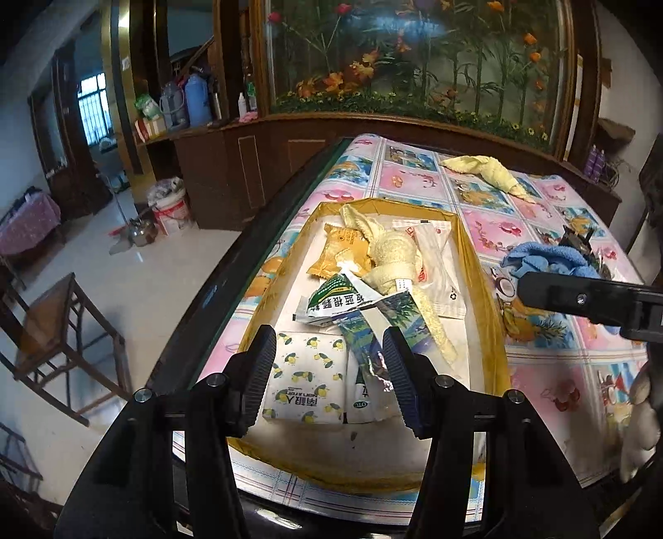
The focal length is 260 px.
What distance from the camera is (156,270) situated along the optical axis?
140.9 centimetres

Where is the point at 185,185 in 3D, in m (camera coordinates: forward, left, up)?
(1.499, 0.983, 0.588)

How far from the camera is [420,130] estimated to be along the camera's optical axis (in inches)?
45.02

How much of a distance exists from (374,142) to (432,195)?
0.890 feet

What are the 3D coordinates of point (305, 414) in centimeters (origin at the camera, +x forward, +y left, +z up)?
(14.8, 1.5, -9.4)

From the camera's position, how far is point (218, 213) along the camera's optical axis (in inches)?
63.23

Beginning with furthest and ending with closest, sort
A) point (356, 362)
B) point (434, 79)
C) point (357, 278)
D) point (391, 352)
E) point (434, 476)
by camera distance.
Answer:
point (434, 79), point (357, 278), point (356, 362), point (391, 352), point (434, 476)

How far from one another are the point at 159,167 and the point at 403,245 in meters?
2.073

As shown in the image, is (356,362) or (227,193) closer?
(356,362)

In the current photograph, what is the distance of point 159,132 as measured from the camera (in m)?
1.294

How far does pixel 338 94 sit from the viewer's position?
1152 mm

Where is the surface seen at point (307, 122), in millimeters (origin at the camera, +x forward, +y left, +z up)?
(1251, 115, 824)

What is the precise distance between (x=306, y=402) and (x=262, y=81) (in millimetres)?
1547

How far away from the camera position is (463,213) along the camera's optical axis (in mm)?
381

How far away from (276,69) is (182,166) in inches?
34.04

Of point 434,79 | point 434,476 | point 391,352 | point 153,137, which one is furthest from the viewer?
point 153,137

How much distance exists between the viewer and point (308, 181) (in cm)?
45.9

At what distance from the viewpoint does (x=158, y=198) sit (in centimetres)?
146.2

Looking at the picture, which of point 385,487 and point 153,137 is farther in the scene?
point 153,137

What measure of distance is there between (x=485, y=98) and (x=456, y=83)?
0.191m

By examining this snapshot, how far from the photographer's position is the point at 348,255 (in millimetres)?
261

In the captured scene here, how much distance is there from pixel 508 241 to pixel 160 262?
1819 mm

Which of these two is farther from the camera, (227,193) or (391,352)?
(227,193)
